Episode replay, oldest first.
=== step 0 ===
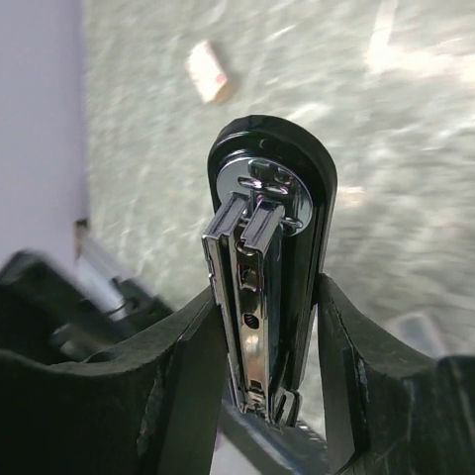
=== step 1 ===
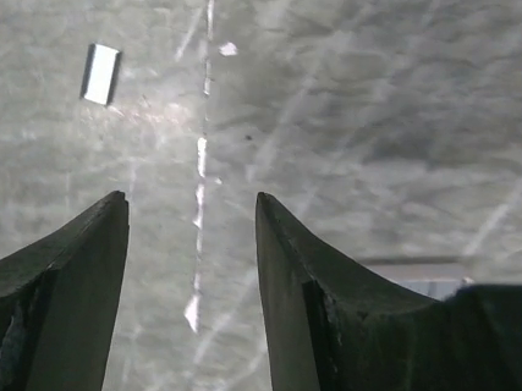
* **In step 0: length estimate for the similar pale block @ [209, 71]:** 6.1cm
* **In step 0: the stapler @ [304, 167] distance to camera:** 9.8cm
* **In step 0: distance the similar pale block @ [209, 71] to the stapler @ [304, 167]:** 32.5cm
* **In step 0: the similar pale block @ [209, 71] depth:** 37.9cm
